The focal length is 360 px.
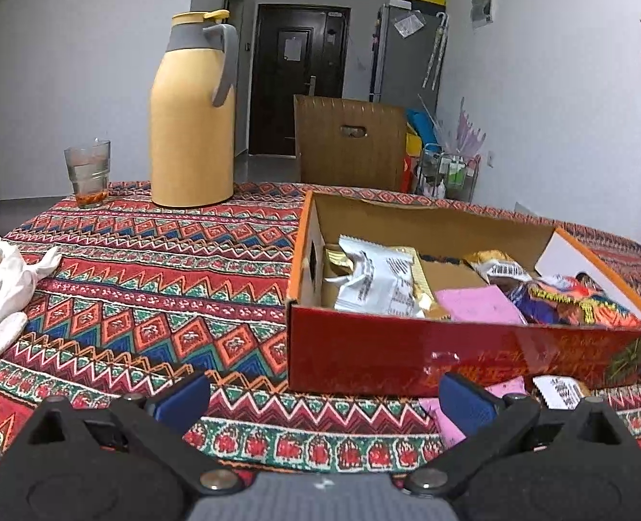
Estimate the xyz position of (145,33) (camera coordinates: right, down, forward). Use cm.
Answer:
(-132.1, -175.4, 209.1)

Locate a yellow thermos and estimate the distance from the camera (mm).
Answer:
(191, 115), 466 mm

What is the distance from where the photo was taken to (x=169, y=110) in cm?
45.9

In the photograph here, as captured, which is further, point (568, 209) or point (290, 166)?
point (290, 166)

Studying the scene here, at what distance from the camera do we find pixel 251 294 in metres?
0.33

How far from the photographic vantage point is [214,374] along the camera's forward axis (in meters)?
0.23

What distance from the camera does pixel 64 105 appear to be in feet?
7.48

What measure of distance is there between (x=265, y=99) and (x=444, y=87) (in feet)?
8.62

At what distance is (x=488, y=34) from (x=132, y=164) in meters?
2.75

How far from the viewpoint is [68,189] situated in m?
2.63

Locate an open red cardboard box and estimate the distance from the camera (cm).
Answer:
(427, 355), 20.4 cm

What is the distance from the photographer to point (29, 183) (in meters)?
2.57

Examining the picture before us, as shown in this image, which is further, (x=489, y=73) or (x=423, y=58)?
(x=423, y=58)

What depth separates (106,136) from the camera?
244.7 cm

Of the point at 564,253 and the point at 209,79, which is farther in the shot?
the point at 209,79

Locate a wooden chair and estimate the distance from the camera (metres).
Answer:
(350,143), 1.136 metres

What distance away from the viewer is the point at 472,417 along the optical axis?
0.348ft

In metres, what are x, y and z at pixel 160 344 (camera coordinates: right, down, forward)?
(-0.123, 0.063, 0.251)

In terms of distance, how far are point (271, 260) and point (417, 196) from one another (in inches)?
14.40

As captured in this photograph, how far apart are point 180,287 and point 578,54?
1.54m

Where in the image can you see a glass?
(89,172)
